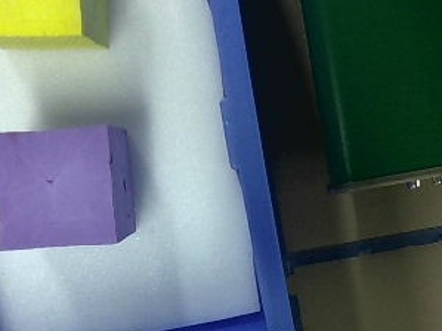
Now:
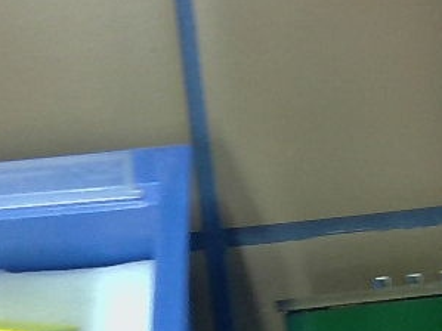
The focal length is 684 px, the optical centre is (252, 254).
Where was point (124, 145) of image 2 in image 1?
out of view
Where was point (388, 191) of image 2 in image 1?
out of view
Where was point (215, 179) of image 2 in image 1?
out of view
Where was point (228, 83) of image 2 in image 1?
out of view
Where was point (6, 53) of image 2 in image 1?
out of view
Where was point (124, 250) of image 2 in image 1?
out of view
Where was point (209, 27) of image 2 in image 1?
out of view
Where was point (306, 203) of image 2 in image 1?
out of view
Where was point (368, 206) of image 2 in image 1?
out of view
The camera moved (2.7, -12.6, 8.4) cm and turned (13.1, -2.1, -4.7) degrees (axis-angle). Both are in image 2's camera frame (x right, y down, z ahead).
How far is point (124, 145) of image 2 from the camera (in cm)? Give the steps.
Same point in image 1: out of view, so can't triangulate
Depth by eye ≈ 37.1 cm
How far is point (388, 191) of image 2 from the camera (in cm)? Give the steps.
Same point in image 1: out of view, so can't triangulate
Depth by eye ≈ 36.3 cm
